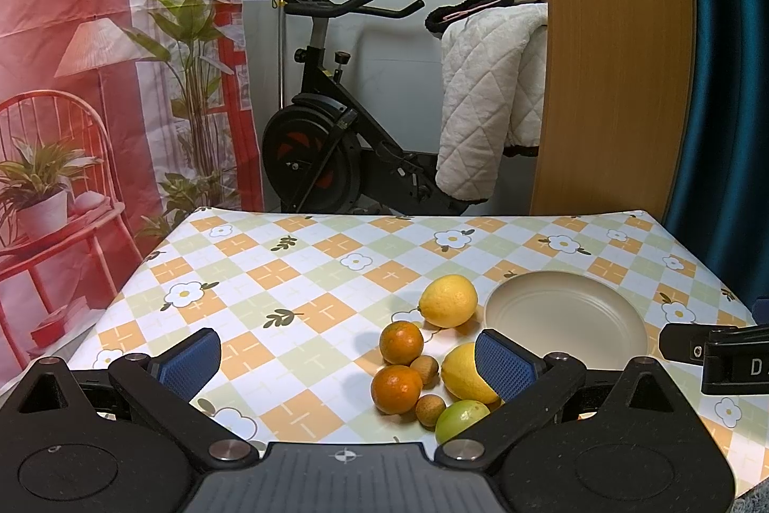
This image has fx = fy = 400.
Suppose you trimmed away the right half of the picture. Would most of the cream plate seen at (568, 320) remain?
A. no
B. yes
=> A
If the cream plate seen at (568, 320) were knocked straight sideways toward the closer of the photo's left and right edges, which edge would it head for, left or right?
A. left
B. right
=> B
If this were one lens of a stereo pair, which would show the smaller disparity between left and right images: the lemon or the green fruit seen at (458, 418)?
A. the green fruit
B. the lemon
=> B
If the green fruit seen at (458, 418) were put where the lemon is and the lemon where the green fruit seen at (458, 418) is, would the lemon be moving toward the camera?
A. no
B. yes
=> B
